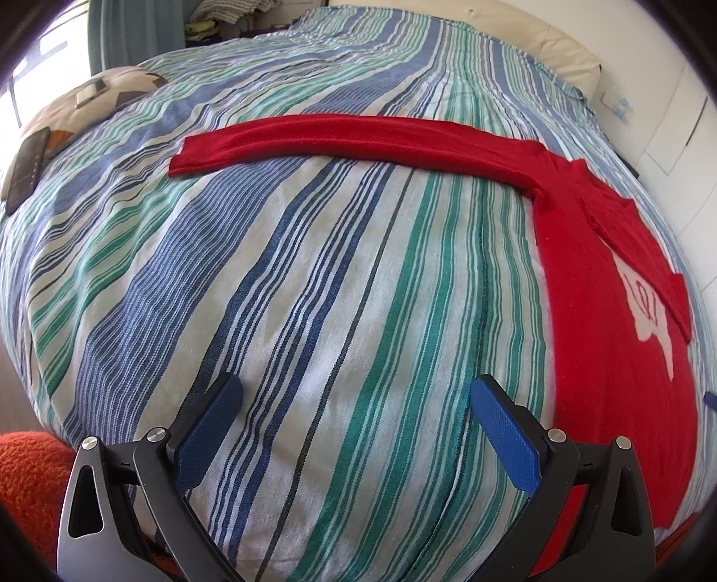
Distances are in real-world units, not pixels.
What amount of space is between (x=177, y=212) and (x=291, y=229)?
82mm

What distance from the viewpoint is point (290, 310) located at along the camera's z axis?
125 mm

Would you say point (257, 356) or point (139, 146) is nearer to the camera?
point (257, 356)

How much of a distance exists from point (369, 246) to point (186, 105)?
33.0 centimetres

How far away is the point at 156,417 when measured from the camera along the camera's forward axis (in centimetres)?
8.8

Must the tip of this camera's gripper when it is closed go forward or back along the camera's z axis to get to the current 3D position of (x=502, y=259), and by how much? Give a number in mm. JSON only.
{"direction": "forward", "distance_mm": 33}

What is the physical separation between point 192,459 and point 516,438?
0.325 feet

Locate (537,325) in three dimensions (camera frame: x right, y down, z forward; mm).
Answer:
(111, 16, 140)

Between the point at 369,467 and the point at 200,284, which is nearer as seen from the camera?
the point at 369,467

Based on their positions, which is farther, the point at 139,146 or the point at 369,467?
the point at 139,146

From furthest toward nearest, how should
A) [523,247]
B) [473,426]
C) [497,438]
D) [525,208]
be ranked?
1. [525,208]
2. [523,247]
3. [473,426]
4. [497,438]

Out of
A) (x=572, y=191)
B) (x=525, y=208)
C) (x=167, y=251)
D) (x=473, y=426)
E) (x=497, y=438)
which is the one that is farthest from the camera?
(x=572, y=191)

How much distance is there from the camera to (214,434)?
79 mm

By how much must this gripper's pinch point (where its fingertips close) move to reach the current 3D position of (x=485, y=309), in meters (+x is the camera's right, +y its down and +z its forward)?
(0.072, -0.029, 0.010)

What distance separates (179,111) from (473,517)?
0.456 m

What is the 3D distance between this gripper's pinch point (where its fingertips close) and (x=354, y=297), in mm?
35

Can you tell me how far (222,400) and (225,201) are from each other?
0.403 feet

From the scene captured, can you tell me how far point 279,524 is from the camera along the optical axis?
80 millimetres

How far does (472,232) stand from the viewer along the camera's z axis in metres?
0.173

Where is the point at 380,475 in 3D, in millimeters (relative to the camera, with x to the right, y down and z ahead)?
(10, 71, 94)

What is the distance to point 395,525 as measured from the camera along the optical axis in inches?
3.32

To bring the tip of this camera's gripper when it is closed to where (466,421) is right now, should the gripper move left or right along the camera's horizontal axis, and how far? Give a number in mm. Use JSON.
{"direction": "right", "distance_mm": 51}

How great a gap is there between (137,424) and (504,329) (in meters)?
0.188

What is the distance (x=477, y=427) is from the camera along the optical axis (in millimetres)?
108

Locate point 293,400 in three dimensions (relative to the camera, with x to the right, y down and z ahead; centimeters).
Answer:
(-2.5, 4.1, 10.5)

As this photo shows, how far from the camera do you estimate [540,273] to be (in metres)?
0.166

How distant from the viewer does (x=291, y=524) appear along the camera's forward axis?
81mm
